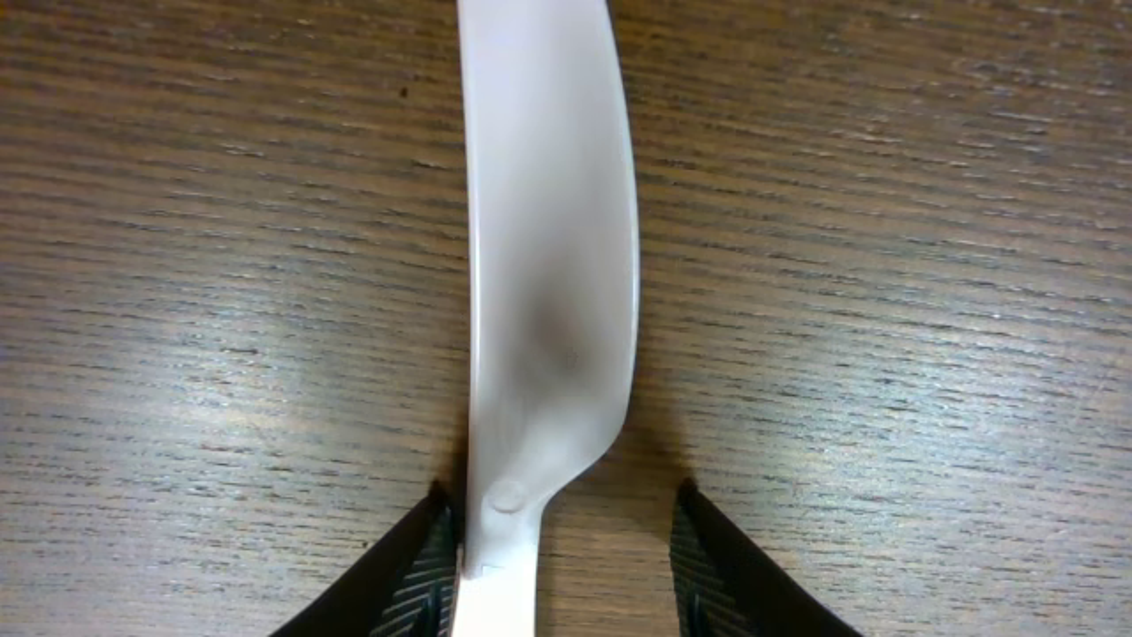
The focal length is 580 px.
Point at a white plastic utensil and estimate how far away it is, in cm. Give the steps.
Location: (545, 266)
Opposite edges: (472, 317), (638, 320)
Span in pixels = sqrt((638 - 472)**2 + (320 - 317)**2) = 166 px
Physical span ~ 2.3 cm
Distance from the camera = focal length * physical span / span in pixels = 580 * 2.3 / 166 = 8.0 cm
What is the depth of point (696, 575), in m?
0.079
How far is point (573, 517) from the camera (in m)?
0.096
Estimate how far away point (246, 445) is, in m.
0.090
